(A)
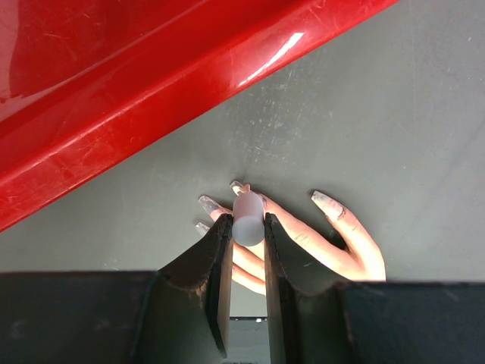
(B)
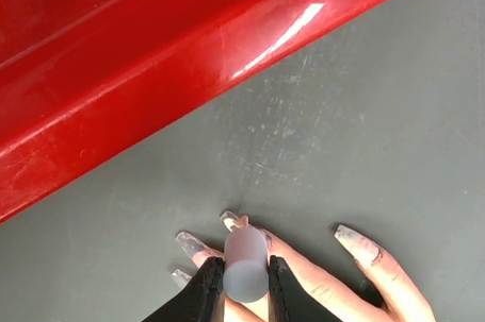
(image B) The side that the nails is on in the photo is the right.
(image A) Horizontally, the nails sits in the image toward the right.
